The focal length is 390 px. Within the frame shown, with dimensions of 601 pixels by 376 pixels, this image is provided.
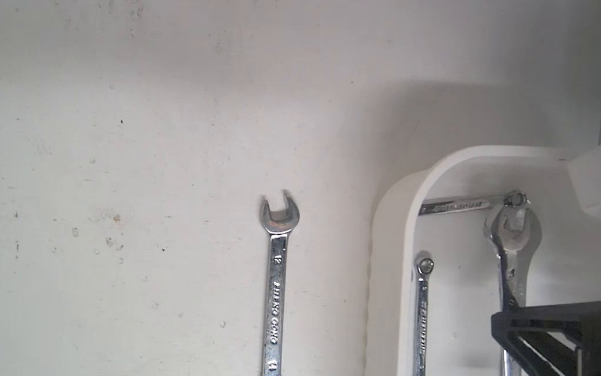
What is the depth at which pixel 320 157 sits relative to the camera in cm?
28.3

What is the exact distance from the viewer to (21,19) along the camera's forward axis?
22.9cm

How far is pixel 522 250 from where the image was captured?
32.5 centimetres

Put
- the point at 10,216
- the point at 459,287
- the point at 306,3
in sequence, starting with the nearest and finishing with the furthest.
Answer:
the point at 10,216 < the point at 306,3 < the point at 459,287

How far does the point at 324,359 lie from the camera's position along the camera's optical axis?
0.918 ft

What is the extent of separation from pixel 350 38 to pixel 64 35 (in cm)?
19.0

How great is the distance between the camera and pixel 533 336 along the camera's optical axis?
25.5cm

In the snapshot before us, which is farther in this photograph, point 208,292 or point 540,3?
point 540,3

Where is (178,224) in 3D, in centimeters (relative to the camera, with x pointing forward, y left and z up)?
(25.3, 8.3, -2.3)

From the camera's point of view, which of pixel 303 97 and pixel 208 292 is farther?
pixel 303 97

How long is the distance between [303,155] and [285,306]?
0.10 meters

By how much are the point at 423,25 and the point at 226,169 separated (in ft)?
0.56

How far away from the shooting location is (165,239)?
25.0cm

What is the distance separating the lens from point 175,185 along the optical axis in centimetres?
25.3

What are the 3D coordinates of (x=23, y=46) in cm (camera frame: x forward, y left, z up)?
(22.9, 17.4, 8.3)

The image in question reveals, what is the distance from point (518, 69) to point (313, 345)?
0.805 feet

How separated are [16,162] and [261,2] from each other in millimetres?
188

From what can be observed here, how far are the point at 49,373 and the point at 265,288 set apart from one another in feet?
0.50

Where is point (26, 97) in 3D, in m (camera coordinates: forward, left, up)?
(0.228, 0.173, 0.054)

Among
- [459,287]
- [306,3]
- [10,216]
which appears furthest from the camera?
[459,287]

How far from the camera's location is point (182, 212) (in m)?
0.25

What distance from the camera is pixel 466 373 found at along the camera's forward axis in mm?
310

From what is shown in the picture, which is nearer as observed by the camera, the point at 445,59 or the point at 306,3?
the point at 306,3
